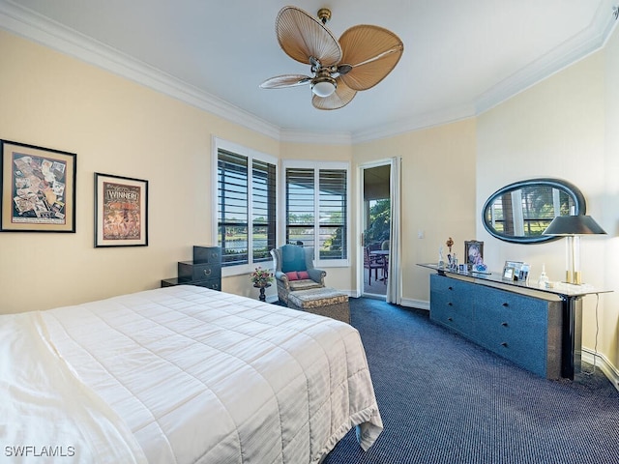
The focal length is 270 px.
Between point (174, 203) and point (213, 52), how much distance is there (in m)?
1.66

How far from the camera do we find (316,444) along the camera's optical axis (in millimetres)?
1142

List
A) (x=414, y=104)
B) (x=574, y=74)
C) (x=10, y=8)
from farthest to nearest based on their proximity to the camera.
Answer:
(x=414, y=104)
(x=574, y=74)
(x=10, y=8)

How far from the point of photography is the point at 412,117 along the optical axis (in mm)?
4273

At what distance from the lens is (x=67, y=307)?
6.15 feet

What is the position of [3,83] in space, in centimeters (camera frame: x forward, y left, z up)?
(206, 231, 112)

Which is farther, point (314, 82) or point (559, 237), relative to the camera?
point (559, 237)

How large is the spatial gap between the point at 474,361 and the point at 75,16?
4589mm

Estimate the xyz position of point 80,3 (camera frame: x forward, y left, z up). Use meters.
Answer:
(2.08, 1.74, 1.74)

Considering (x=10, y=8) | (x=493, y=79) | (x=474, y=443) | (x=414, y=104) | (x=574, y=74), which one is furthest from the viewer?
(x=414, y=104)

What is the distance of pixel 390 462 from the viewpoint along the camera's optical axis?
1.49 m

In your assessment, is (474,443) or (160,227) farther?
(160,227)

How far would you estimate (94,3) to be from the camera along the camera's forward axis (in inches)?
82.2

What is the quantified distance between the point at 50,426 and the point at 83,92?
2856mm

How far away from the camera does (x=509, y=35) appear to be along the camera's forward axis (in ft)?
7.97

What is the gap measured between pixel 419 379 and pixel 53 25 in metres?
4.23

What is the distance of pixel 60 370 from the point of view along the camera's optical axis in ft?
3.23

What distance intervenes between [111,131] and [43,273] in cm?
140

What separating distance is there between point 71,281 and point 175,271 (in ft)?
3.17

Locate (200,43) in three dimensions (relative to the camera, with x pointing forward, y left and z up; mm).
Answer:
(2555, 1017, 1758)

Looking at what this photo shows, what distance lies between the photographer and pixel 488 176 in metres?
3.55

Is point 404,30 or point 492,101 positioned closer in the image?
point 404,30

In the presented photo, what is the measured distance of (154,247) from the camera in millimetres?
3016
